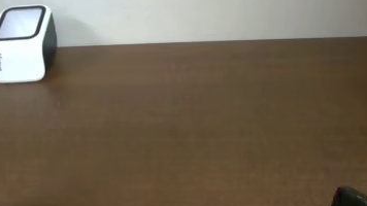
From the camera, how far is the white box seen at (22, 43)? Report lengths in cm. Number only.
48.1
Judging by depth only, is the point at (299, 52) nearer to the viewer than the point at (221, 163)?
nope
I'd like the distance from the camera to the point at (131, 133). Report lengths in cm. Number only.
40.2
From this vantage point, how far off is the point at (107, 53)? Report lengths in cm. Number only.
59.4
